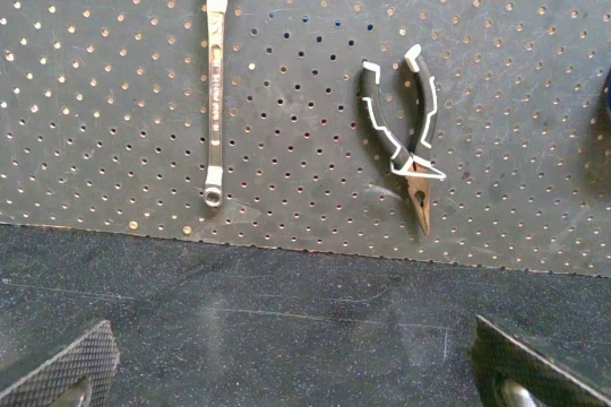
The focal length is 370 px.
For the fingertips to be even with the slim silver wrench @ (215, 102), the arm must advance 23 centimetres.
The alignment correction needed for the slim silver wrench @ (215, 102) in the end effector's frame is 7 centimetres left and 2 centimetres up.
